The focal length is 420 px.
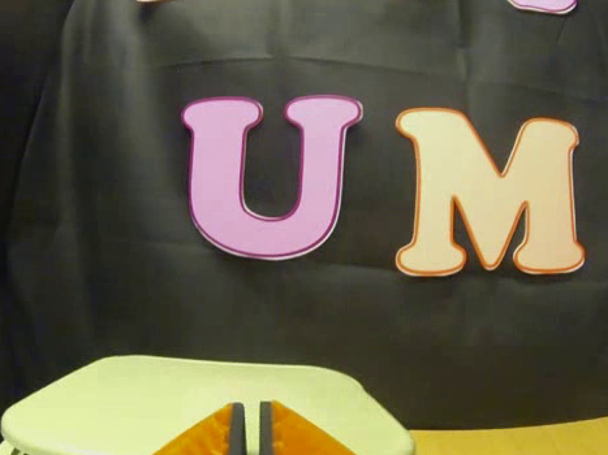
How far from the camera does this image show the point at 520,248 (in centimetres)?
61.5

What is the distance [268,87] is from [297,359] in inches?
20.67

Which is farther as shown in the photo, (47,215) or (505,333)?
(47,215)

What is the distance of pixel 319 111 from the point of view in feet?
2.120

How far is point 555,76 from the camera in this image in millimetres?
610

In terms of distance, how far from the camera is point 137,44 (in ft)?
2.295

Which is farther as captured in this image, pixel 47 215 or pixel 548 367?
pixel 47 215

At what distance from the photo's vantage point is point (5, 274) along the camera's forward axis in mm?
653

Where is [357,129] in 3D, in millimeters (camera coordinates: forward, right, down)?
(644, 87, -177)

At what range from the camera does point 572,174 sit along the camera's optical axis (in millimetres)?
600

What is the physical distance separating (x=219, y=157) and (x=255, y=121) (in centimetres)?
9.3

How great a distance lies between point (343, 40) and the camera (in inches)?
25.62

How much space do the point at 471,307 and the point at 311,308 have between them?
264 millimetres

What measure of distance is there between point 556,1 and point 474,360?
2.609 feet

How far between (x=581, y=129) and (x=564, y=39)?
209 mm

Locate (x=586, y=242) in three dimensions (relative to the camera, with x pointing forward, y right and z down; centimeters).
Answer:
(59.8, 48.9, 3.2)

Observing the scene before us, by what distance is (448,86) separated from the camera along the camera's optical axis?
633 millimetres

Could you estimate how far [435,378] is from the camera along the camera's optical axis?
643 mm

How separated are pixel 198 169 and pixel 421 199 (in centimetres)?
37.2

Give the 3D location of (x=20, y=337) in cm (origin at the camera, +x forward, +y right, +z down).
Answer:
(68.9, -58.0, 26.6)
